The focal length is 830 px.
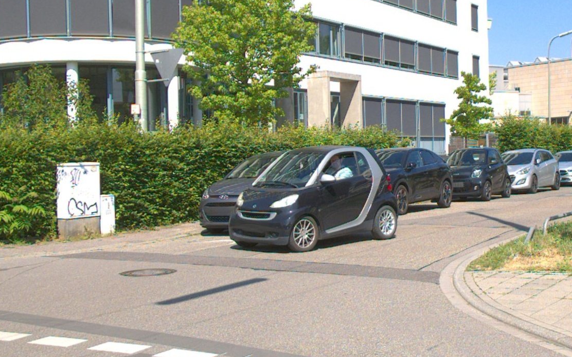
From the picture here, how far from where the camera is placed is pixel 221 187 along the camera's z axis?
15496mm

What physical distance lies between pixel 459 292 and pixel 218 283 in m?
2.65

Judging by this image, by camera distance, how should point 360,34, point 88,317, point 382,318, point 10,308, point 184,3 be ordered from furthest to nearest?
point 360,34 → point 184,3 → point 10,308 → point 88,317 → point 382,318

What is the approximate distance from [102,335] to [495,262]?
16.3 feet

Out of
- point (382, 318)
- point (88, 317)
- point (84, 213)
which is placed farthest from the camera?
point (84, 213)

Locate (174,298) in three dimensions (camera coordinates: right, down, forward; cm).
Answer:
(-109, 113, 840)

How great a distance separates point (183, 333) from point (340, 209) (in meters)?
6.77

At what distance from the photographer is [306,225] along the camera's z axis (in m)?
12.7

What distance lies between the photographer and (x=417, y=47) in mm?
44555

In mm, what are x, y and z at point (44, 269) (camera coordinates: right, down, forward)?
(-3049, 1101, 10925)

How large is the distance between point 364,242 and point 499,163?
13356 mm

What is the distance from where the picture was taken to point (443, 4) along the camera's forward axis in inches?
1876

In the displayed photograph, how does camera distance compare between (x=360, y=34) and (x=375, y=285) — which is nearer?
(x=375, y=285)

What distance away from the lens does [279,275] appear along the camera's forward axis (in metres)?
9.55

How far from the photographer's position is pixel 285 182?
12979 mm

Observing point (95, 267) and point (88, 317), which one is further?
point (95, 267)

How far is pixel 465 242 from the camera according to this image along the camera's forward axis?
12.1 metres

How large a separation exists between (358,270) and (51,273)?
11.6ft

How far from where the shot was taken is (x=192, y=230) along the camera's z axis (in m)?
15.4

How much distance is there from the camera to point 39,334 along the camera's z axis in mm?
7098

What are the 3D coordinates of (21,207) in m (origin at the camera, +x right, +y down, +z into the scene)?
(-4.71, 0.48, 15.45)

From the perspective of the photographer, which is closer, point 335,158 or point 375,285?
point 375,285

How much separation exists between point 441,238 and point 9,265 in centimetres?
621
